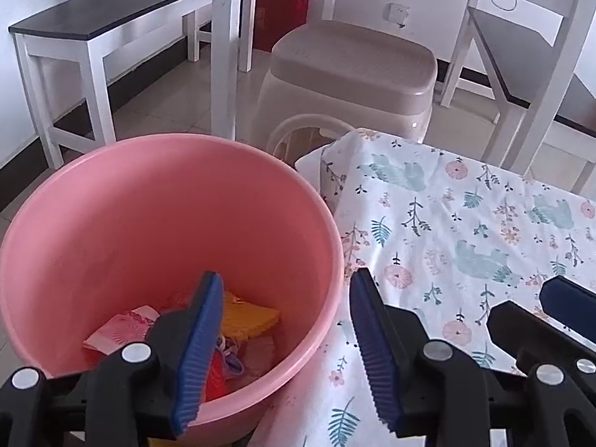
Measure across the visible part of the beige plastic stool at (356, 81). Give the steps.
Physical span ~ 28.8 cm
Opposite edges: (262, 85), (436, 78)
Span in pixels = sqrt((436 - 262)**2 + (85 - 78)**2) = 174 px
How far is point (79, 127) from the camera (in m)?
1.104
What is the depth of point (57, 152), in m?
0.978
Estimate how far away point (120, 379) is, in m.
0.066
